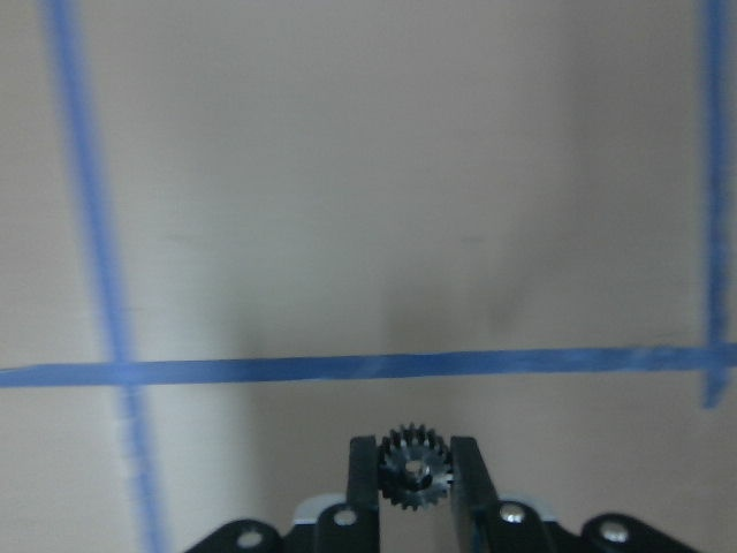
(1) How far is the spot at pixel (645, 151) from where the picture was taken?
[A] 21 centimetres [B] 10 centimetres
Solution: A
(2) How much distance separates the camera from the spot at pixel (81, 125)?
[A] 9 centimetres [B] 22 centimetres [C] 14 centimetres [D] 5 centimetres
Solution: B
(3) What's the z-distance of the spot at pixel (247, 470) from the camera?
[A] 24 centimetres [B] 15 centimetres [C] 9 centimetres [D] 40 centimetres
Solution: A
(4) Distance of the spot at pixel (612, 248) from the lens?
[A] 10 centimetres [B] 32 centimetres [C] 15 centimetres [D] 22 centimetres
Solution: D
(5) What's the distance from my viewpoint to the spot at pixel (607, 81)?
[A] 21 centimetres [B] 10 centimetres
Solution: A
